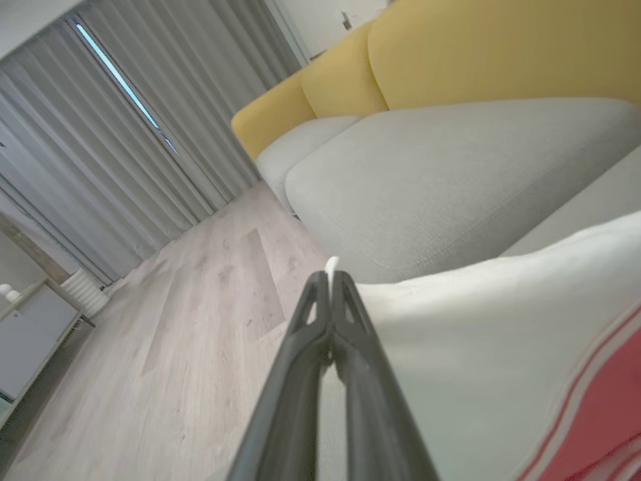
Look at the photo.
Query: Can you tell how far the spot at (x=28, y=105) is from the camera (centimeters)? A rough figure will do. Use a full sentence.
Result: In this image, the depth of the spot at (x=28, y=105) is roughly 284 centimeters.
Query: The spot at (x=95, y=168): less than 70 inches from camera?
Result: no
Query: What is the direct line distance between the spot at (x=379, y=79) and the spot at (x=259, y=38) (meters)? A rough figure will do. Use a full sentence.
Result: The spot at (x=259, y=38) lies at a distance from the spot at (x=379, y=79) of about 2.27 meters.
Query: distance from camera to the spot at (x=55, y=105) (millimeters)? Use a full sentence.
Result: In this image, the depth of the spot at (x=55, y=105) is roughly 2891 millimeters.
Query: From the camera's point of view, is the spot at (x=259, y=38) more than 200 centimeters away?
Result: yes
